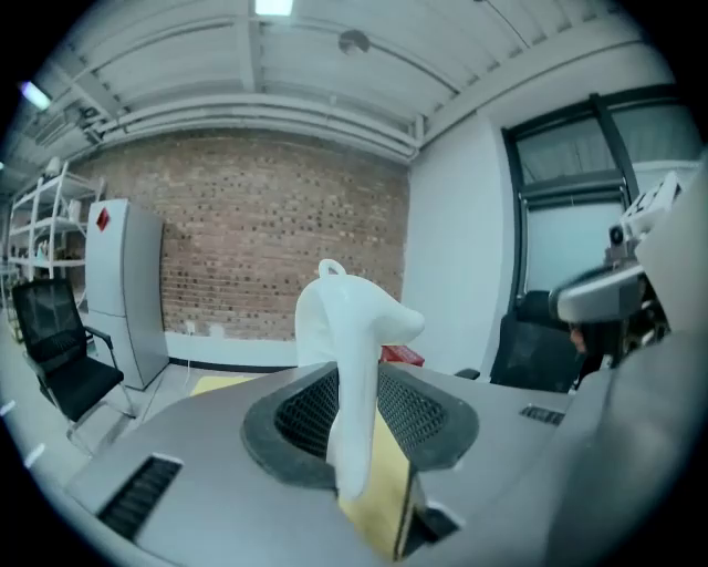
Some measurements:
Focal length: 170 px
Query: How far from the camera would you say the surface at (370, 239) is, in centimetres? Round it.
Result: 174 cm
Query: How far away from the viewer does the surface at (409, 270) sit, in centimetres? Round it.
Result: 183 cm
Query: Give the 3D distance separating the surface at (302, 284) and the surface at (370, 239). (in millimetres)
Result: 832 mm
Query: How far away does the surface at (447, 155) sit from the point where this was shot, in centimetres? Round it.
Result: 127 cm
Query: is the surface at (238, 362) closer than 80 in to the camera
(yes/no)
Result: Yes
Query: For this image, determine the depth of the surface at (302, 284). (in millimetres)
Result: 1548 mm
